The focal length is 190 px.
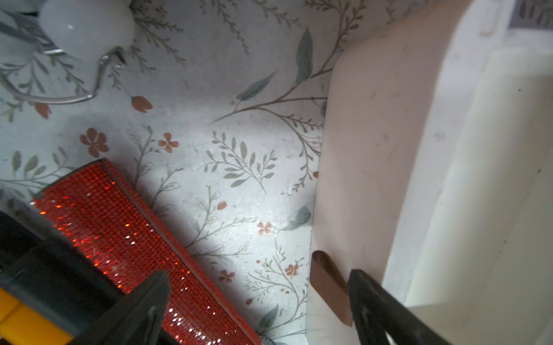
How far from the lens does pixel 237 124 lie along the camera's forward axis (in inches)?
5.08

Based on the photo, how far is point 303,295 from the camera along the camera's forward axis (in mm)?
182

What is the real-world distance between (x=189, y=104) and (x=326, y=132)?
0.091m

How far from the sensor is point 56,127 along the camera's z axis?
11.9cm

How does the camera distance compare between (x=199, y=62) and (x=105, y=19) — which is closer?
(x=105, y=19)

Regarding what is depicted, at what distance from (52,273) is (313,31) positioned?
0.733 feet

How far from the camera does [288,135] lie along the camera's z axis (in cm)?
13.4

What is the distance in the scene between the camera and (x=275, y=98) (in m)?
0.126

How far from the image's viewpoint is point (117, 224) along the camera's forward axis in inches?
4.49

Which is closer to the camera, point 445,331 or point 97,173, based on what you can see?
point 97,173

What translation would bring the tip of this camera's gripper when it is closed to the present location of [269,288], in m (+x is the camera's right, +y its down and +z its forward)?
(0.006, 0.050, 0.080)

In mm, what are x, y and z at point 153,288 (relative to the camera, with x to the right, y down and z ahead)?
(-43, 43, 76)

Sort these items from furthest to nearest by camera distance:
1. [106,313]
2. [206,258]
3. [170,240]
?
[206,258]
[170,240]
[106,313]

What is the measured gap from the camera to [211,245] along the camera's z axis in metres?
0.156

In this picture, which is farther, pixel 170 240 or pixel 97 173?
pixel 170 240

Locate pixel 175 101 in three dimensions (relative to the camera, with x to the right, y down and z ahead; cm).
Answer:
(-5.4, -4.1, 12.1)

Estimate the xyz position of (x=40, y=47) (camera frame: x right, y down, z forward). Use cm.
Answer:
(-11.9, -6.3, 10.3)

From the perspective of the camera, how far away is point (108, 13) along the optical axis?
7.9 centimetres

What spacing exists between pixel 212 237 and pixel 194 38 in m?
0.128

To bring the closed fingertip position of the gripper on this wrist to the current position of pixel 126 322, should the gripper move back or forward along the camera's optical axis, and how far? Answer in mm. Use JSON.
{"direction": "back", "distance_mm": 34}

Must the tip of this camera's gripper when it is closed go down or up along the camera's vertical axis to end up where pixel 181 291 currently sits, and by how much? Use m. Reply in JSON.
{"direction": "down", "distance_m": 0.028}

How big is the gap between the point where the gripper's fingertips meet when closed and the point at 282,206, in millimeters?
62

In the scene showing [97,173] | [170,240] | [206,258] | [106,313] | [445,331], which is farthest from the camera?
[445,331]

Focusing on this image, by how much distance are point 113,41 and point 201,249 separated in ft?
0.440

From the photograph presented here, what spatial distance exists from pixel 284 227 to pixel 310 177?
44mm

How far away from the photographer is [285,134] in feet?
0.439

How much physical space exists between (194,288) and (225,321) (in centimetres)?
3.9
